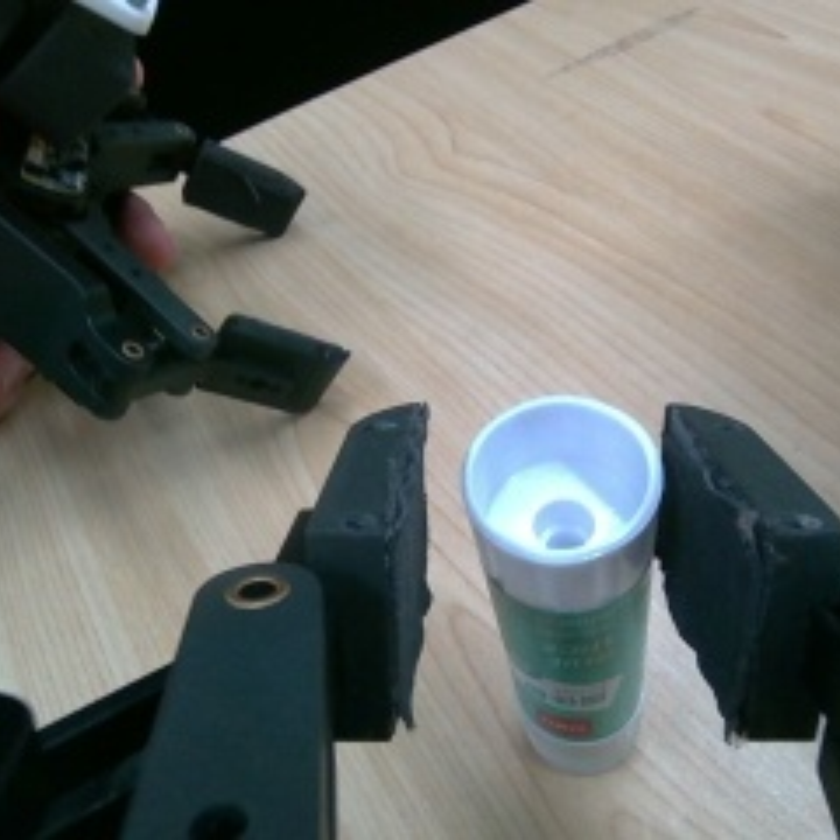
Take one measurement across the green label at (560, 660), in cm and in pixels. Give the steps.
Real span ≈ 1.9 cm
Edges: (511, 662), (641, 657)
Apparent span = √((641 − 511)² + (662 − 657)²) = 130 px
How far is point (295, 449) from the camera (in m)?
0.230
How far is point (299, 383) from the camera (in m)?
0.222
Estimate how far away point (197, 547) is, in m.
0.212
